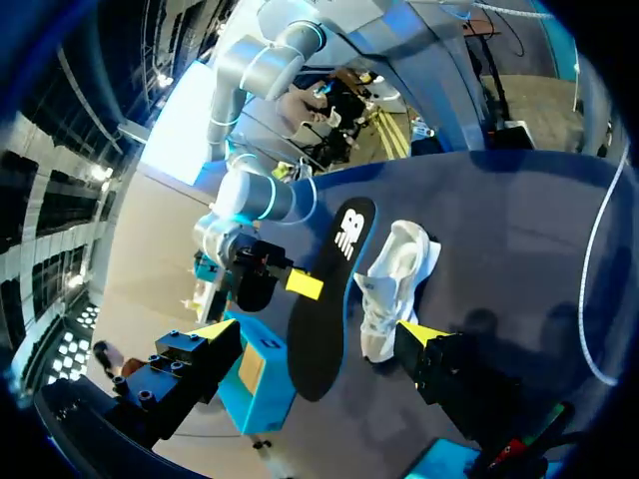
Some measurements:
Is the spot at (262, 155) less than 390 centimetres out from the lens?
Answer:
yes
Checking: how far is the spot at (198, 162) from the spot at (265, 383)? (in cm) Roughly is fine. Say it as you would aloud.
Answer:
one hundred ninety-one centimetres
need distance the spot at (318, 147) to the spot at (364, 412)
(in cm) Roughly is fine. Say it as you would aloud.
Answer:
two hundred thirty-six centimetres
